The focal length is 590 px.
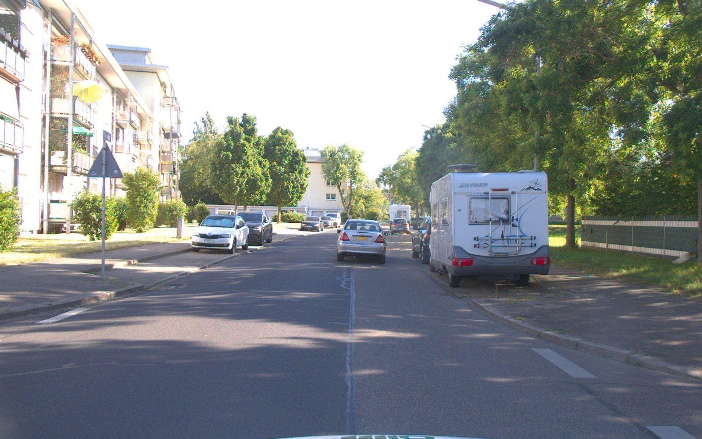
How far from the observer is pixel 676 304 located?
1031cm

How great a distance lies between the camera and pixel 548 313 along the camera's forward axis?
31.6 feet

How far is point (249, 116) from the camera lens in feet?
215

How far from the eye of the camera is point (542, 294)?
12514mm

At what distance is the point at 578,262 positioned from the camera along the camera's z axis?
1816 centimetres

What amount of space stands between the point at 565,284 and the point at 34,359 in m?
10.9

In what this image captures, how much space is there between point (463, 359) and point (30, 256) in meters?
13.8

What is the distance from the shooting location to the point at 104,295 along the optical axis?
11345 millimetres

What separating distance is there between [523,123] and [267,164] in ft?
165

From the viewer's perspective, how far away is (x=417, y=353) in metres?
6.76

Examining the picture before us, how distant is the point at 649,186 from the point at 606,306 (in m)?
14.8

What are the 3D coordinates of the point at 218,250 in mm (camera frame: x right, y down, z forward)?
(-5735, 1378, 24404)

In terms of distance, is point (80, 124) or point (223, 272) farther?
point (80, 124)

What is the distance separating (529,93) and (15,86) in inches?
779

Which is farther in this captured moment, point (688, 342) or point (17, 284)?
point (17, 284)

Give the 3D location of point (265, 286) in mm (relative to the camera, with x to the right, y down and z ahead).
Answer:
(-1959, 1444, 12654)

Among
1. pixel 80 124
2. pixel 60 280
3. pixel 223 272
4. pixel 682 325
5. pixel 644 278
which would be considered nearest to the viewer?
pixel 682 325

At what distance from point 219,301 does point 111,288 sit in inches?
126

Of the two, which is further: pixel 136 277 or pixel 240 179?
pixel 240 179

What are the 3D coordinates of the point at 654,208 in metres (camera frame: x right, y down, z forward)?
(11.73, -0.27, 23.26)

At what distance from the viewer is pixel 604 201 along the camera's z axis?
2767 centimetres

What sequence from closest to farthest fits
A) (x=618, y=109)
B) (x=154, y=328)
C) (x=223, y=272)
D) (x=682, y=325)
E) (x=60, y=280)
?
(x=154, y=328), (x=682, y=325), (x=60, y=280), (x=618, y=109), (x=223, y=272)

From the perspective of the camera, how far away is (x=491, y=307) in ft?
34.4
